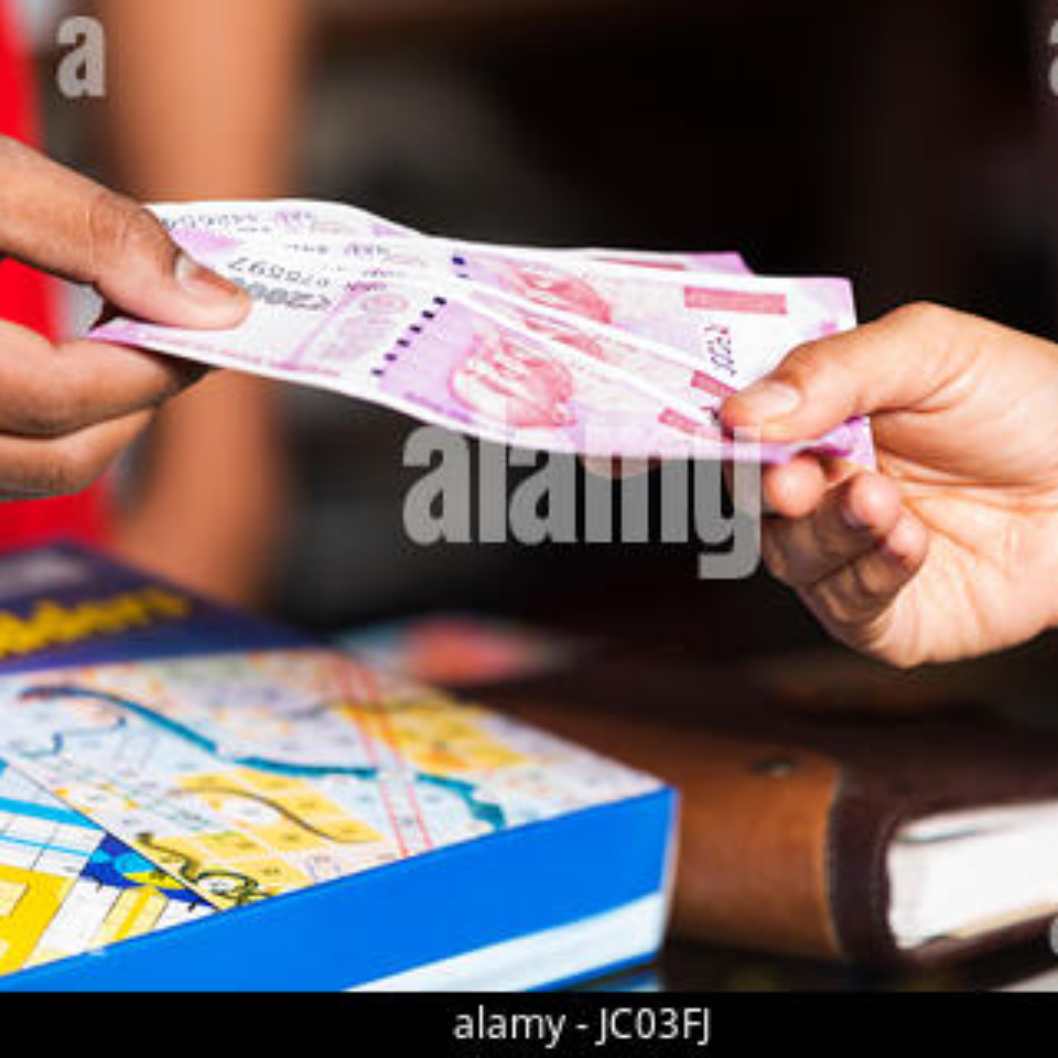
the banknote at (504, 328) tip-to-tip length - 15.7 cm
